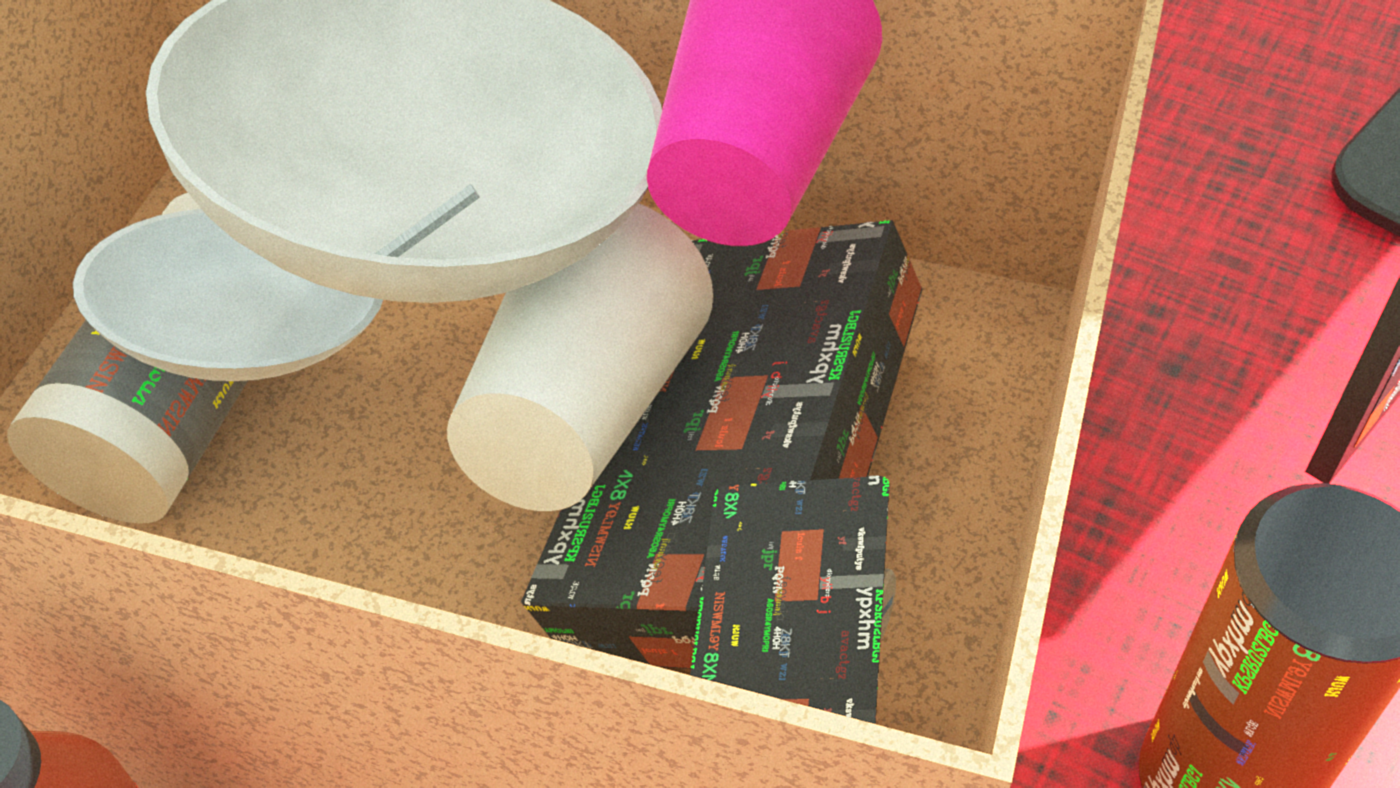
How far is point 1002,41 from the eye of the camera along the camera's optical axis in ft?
1.78

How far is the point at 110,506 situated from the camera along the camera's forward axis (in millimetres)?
560

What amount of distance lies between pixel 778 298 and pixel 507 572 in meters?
0.14

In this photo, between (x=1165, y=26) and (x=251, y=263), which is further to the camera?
(x=1165, y=26)

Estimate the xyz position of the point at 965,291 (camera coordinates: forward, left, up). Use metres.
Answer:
(0.626, -0.107, 0.041)

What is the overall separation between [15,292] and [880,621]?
37.1 centimetres

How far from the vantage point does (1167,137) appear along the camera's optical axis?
683mm

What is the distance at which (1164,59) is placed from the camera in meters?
0.71

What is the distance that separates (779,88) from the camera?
46.2 cm

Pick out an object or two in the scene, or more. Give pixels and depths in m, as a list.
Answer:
- card (796, 592): 0.445 m
- cup (756, 110): 0.457 m

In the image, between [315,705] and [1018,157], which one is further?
[1018,157]

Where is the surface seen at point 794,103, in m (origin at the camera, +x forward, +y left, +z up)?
(0.463, -0.028, 0.087)

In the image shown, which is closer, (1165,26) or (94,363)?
(94,363)

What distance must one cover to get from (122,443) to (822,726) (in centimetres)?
30.0

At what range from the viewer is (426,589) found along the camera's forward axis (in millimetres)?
546

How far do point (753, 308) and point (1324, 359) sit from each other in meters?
0.23

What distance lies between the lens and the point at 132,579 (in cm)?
37.5

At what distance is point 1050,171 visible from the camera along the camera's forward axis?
580mm
